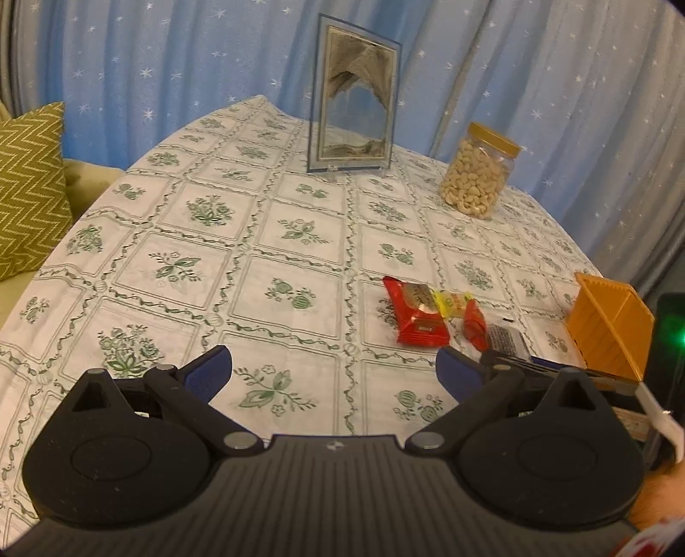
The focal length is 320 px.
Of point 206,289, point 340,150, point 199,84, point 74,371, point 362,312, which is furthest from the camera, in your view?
point 199,84

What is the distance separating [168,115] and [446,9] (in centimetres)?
70.2

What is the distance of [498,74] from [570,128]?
30.0cm

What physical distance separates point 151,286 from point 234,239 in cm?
9.3

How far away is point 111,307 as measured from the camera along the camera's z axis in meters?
0.19

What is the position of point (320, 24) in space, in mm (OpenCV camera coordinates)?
(-17, -307, 313)

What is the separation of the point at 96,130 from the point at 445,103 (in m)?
0.97

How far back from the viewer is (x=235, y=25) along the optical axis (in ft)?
1.75

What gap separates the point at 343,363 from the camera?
21.7 cm

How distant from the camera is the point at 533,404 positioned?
0.08m

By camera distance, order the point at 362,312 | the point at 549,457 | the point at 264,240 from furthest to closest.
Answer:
the point at 264,240 → the point at 362,312 → the point at 549,457

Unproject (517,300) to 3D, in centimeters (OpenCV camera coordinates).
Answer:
(21.8, 3.5, 33.6)

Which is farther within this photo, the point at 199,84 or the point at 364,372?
the point at 199,84

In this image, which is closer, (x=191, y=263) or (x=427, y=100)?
(x=191, y=263)

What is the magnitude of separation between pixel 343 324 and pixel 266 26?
668 millimetres

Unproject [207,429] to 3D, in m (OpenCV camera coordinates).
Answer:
(-0.029, 0.036, 0.063)

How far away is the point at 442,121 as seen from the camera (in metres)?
0.66

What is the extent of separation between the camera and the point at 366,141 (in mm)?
449

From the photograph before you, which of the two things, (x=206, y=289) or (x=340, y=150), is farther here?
(x=340, y=150)

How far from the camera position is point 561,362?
10.79 inches

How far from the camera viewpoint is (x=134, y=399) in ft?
0.26

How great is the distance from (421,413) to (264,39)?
0.74m

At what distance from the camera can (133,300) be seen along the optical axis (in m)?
0.20
